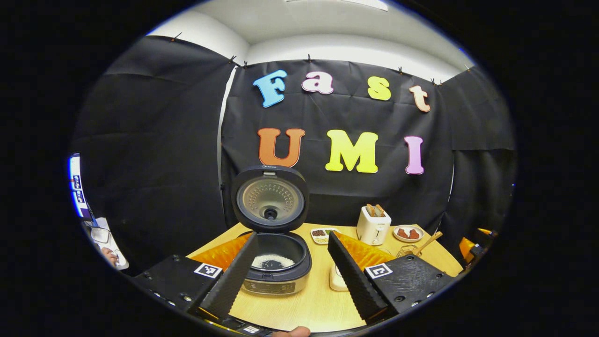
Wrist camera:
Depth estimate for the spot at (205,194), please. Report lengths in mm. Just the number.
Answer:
830
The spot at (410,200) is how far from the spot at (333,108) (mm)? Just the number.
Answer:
842
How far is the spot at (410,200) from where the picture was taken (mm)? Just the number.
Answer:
768
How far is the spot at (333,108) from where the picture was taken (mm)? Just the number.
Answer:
845
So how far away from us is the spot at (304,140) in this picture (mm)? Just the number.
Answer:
882
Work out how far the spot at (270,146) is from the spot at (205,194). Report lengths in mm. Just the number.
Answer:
562
